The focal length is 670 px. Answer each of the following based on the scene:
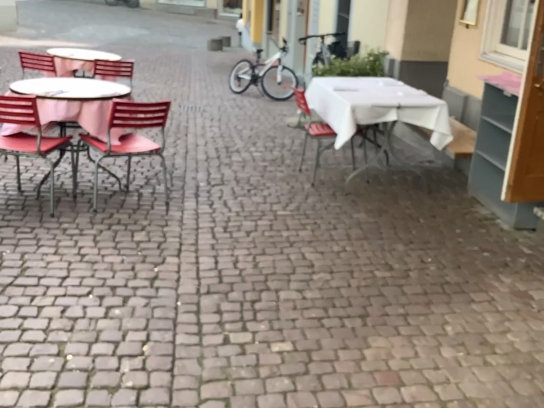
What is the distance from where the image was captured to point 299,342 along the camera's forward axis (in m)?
2.78

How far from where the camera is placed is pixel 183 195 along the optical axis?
4.92 m

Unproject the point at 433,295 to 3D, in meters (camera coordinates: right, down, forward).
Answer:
(0.79, 0.45, 3.29)

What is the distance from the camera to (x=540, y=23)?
368 centimetres

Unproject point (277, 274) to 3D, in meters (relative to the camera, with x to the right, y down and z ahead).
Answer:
(0.03, 0.36, 3.53)

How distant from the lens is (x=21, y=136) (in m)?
4.09

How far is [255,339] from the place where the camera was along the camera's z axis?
2798 millimetres

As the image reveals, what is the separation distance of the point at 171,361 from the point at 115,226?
172cm

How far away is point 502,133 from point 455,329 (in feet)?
6.89

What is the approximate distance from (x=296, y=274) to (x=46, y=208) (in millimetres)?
1864

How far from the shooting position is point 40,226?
13.2 feet

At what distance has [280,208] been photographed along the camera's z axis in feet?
15.4

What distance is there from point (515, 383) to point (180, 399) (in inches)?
48.3

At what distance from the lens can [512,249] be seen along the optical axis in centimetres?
399

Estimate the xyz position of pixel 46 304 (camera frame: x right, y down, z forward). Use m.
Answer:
(-1.00, 0.45, 3.00)

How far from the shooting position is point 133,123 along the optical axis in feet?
14.7
